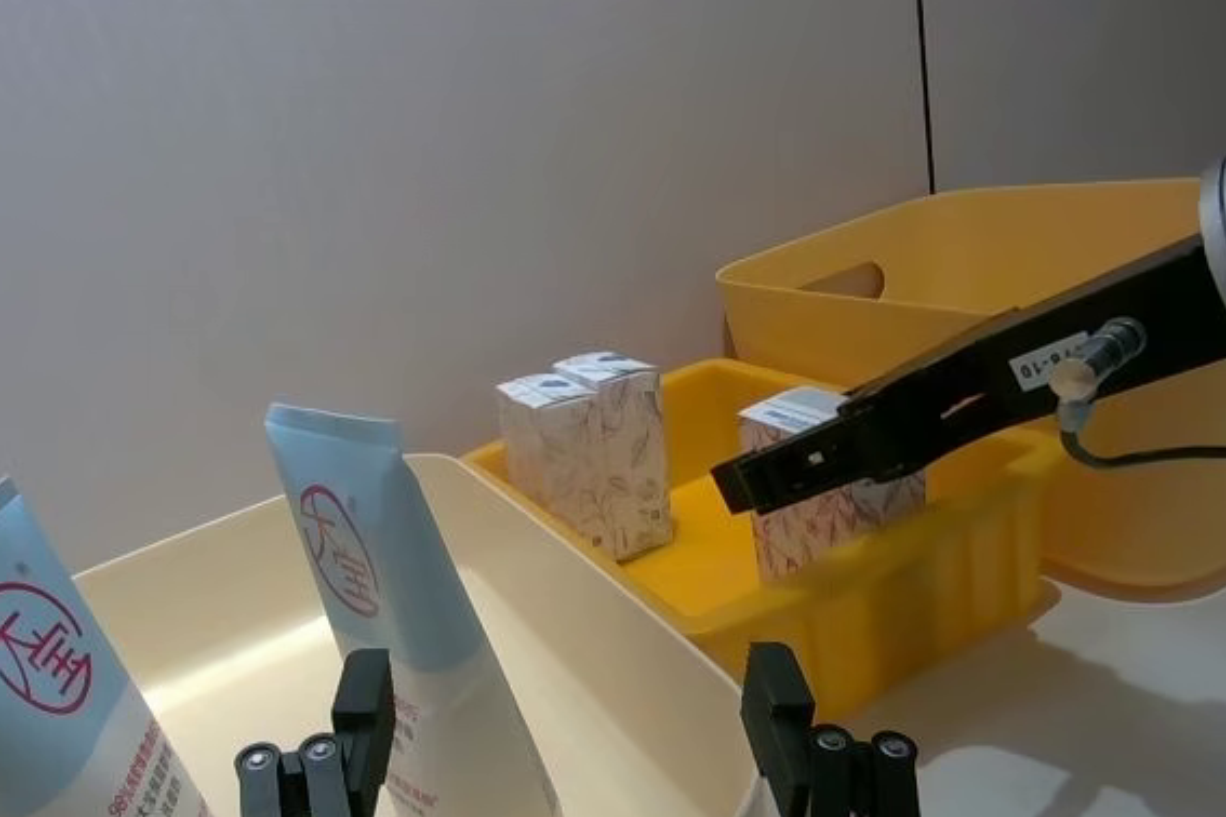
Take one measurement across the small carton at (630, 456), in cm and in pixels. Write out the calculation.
Actual size ≈ 10.6 cm
Endpoints: (601, 353), (656, 544)
Size in the image = sqrt((656 - 601)^2 + (544 - 353)^2) = 199 px
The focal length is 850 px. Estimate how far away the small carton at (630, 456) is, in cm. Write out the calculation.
Depth = focal length * actual size / size in the image = 850 * 10.6 / 199 = 45.3 cm
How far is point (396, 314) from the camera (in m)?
0.465
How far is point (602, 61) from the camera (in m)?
0.464
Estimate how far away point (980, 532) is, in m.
0.309
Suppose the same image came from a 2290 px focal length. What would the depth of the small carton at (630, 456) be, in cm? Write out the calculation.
Depth = focal length * actual size / size in the image = 2290 * 10.6 / 199 = 122.0 cm
